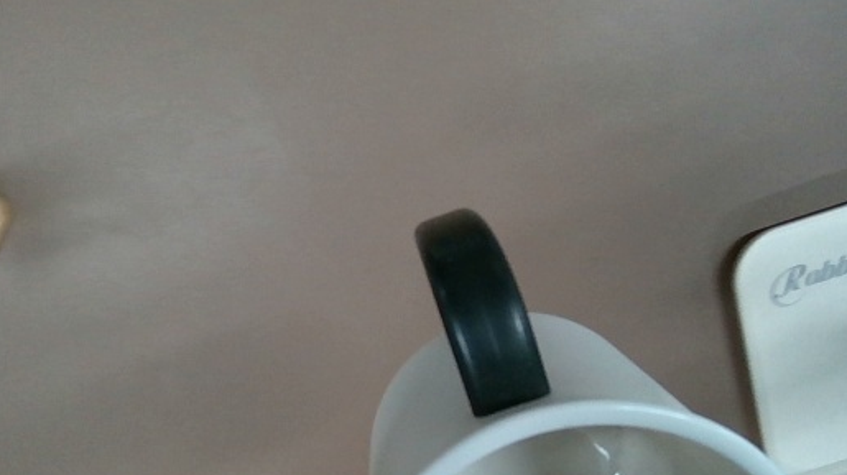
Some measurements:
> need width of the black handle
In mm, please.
15 millimetres
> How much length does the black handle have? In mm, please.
39 millimetres
